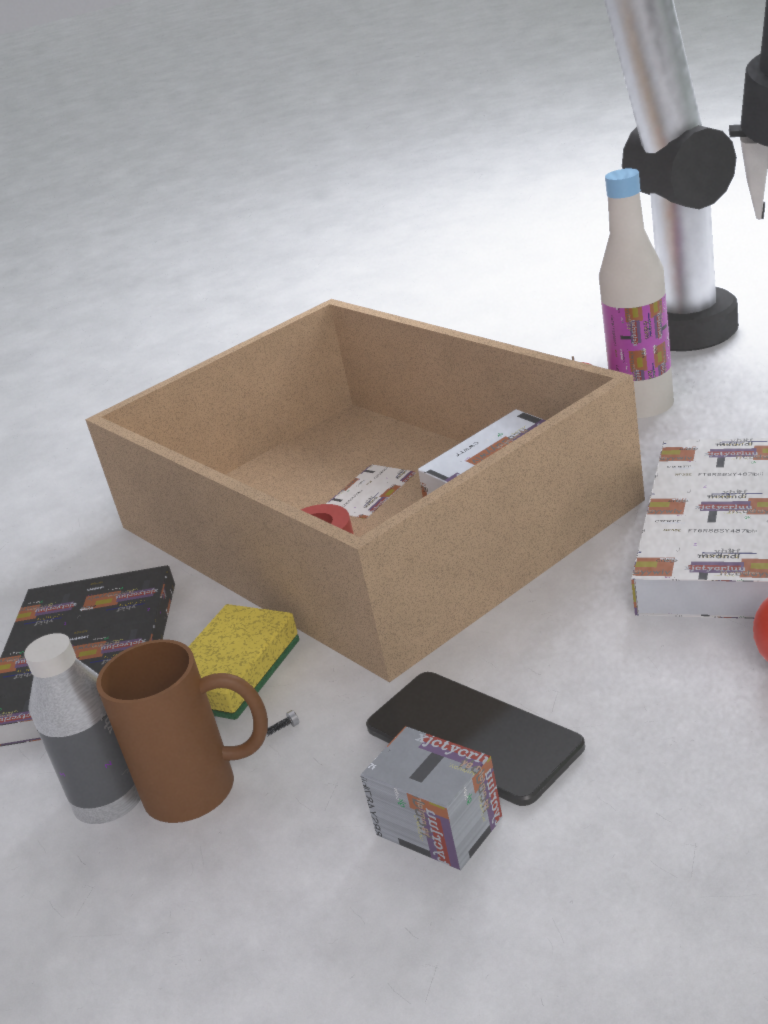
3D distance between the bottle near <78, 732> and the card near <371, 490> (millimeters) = 436
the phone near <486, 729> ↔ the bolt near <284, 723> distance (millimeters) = 150
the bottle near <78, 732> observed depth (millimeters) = 808
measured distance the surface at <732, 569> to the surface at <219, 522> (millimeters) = 410
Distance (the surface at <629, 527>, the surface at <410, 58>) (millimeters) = 2154
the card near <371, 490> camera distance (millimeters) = 1166
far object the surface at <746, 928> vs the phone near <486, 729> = phone near <486, 729>
